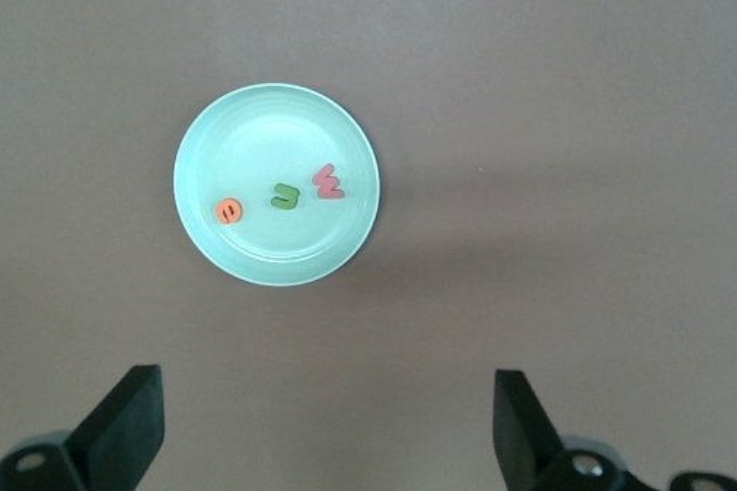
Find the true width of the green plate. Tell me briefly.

Edge to edge, the green plate spans 0.199 m.

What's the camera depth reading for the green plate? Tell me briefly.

The camera is separated from the green plate by 0.550 m.

